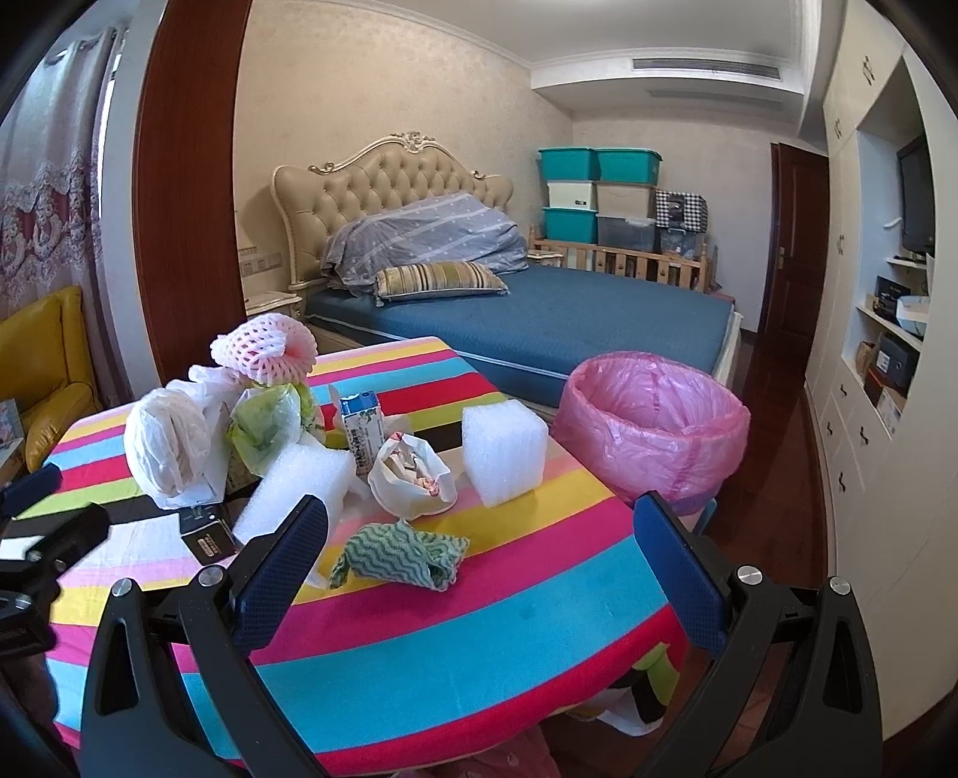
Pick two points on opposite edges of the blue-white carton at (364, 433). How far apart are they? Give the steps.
True size ≈ 3.0 cm
Opposite edges: (346, 438), (383, 429)
Size in the image = √((383 - 346)² + (438 - 429)²) = 38 px
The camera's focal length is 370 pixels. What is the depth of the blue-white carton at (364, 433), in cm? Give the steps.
Depth = focal length · true size / size in the image = 370 · 3.0 / 38 = 29.2 cm
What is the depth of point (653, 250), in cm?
276.4
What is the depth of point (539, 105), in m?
2.892
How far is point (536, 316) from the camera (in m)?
1.224
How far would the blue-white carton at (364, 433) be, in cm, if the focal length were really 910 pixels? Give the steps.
Depth = focal length · true size / size in the image = 910 · 3.0 / 38 = 71.8 cm
